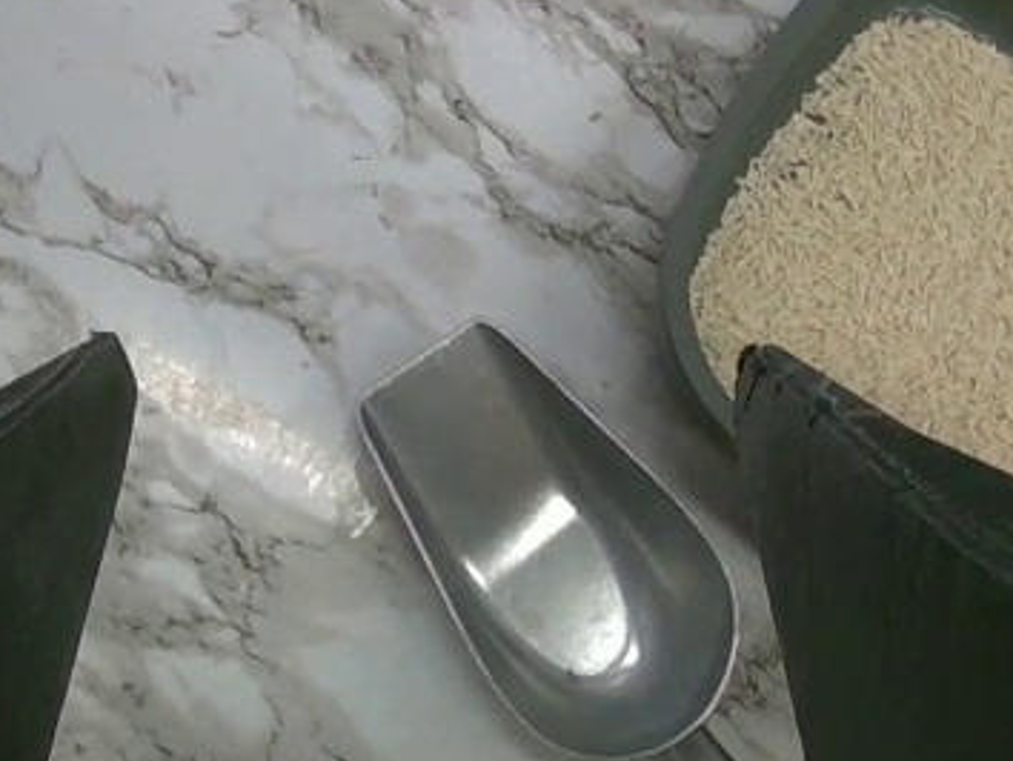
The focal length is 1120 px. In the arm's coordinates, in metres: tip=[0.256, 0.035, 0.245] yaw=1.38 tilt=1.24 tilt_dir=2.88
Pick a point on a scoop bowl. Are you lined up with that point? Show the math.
Scoop bowl: pixel (556, 562)
Spot straight below the gripper: (318, 534)
Gap right in the image ≈ 0.079 m
Gap up in the image ≈ -0.008 m
Image right, in the arm's axes = (cos(yaw), sin(yaw)) = (cos(1.38), sin(1.38)) = (0.190, 0.982)
Image up, in the arm's axes = (-sin(yaw), cos(yaw)) = (-0.982, 0.190)
Move = gap right × image right + gap up × image up = 0.079 × (0.190, 0.982) + (-0.008) × (-0.982, 0.190) = (0.023, 0.076) m
Target = tip + move = (0.256, 0.035) + (0.023, 0.076) = (0.279, 0.111) m
Length of the move = √(0.023² + 0.076²) = 0.079 m
Lined up (within 0.02 m)? 0.079 ≥ 0.02, so no
